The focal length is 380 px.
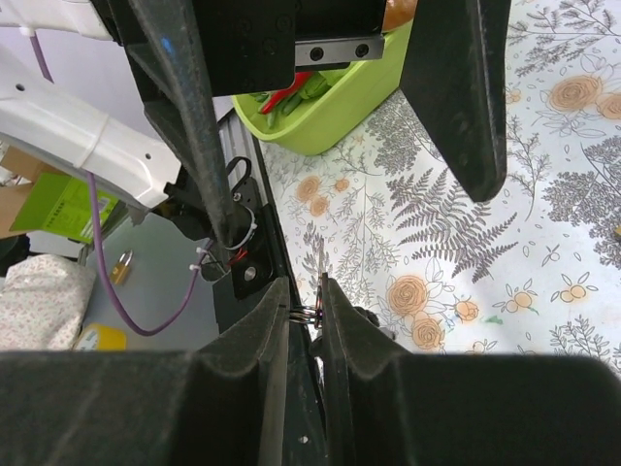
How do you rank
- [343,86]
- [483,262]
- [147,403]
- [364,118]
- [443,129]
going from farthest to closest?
[364,118], [343,86], [483,262], [443,129], [147,403]

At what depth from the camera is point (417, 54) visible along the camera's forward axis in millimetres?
142

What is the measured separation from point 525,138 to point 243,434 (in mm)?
383

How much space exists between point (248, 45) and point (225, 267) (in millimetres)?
436

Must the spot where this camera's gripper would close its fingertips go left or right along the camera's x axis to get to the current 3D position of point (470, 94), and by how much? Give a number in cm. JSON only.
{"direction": "right", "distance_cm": 5.0}

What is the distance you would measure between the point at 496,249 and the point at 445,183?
91 mm

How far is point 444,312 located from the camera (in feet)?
1.086

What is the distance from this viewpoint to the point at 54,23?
241 mm

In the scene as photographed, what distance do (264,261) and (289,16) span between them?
38.0cm

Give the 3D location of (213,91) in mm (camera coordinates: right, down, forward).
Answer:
(-39, -59, 153)

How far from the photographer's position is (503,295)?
12.10 inches

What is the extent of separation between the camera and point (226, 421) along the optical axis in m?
0.049

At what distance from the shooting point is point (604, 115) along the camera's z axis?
0.318m

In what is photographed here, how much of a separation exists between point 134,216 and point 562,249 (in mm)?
787

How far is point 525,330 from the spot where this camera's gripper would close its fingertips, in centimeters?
22.1

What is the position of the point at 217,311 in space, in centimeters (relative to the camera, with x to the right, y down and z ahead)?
(-12.7, 10.1, 52.0)

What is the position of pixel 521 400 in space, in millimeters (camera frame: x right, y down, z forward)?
(17, 13, 31)

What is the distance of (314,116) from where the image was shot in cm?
44.9

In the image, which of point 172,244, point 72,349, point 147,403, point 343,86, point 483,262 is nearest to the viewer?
point 147,403

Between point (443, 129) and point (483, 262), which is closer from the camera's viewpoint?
point (443, 129)

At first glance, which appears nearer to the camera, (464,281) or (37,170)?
(464,281)

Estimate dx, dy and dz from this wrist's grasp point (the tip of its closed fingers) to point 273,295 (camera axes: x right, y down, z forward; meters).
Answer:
(-0.010, -0.001, -0.029)

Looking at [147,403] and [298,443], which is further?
[298,443]

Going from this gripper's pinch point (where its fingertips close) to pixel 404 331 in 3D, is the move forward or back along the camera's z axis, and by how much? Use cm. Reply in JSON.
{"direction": "forward", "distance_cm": 19.6}

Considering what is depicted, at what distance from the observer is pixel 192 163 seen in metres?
0.126

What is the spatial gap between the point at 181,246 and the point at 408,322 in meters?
0.443

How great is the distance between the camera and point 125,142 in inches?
15.52
